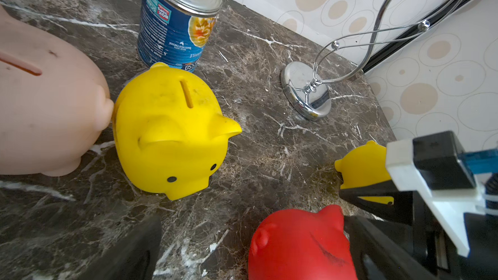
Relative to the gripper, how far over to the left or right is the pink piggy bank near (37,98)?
That's 13.3 centimeters to the left.
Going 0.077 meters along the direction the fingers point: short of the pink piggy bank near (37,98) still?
No
